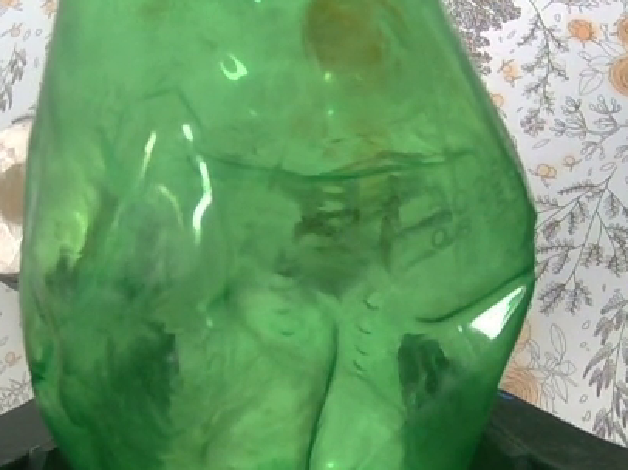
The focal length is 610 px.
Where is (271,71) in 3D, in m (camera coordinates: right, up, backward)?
(-0.004, 0.016, -0.061)

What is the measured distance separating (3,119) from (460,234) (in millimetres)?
525

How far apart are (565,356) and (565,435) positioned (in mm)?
329

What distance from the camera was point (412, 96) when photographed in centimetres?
6.7

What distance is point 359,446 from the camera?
68mm

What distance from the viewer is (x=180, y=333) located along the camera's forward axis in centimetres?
6.3

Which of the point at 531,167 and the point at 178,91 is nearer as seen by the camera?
the point at 178,91

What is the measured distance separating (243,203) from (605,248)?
15.94 inches

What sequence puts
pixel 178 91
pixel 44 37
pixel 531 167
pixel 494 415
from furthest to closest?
pixel 44 37
pixel 531 167
pixel 494 415
pixel 178 91

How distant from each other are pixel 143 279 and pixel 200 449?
0.020m

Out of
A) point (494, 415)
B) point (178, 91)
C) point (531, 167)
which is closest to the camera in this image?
point (178, 91)

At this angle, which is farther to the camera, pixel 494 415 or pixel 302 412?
pixel 494 415

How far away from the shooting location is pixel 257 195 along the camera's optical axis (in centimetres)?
6.2

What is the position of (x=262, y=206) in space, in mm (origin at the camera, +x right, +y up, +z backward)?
(-5, 3, -62)

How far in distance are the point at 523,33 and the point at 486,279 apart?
0.467 metres

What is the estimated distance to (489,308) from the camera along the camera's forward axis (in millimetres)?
74

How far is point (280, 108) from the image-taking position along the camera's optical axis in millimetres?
62

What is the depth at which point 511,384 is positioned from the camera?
0.382 m

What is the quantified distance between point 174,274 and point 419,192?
0.091ft

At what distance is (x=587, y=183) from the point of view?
1.418 ft

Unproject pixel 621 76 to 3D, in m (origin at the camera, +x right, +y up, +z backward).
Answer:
(0.228, 0.117, -0.464)

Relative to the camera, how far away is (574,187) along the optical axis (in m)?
0.432

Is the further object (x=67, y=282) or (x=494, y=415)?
(x=494, y=415)
